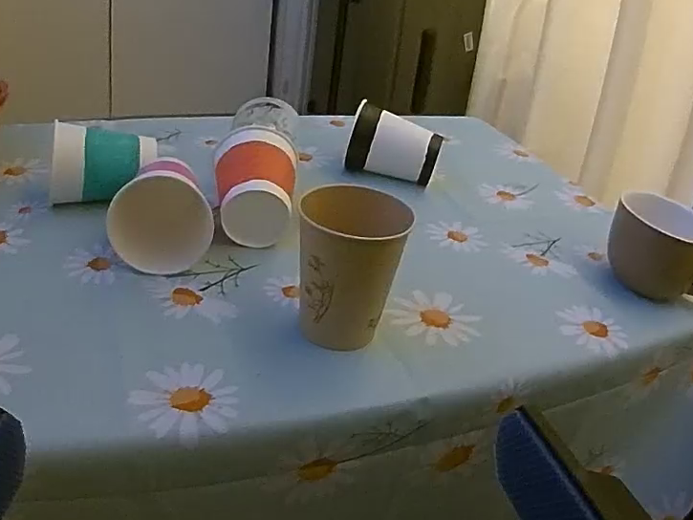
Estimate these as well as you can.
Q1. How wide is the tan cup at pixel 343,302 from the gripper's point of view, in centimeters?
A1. 5.6

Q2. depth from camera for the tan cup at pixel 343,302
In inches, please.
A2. 13.5

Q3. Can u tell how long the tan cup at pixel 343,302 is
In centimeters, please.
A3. 10.3

